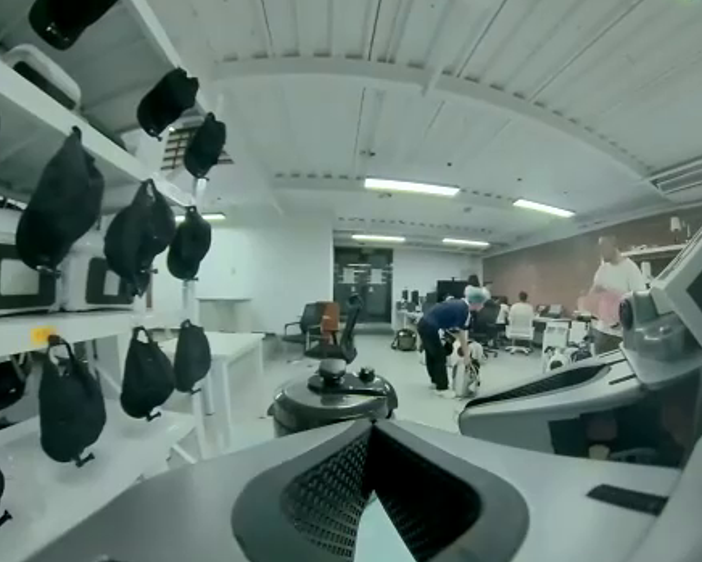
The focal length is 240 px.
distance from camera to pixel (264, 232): 15.3 ft
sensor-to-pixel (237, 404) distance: 7.2 ft
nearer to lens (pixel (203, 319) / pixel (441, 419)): Pixel (441, 419)
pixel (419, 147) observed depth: 9.0 ft
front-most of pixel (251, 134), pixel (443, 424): Pixel (443, 424)
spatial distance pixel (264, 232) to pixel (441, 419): 14.2 ft
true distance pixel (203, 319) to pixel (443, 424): 13.8 ft
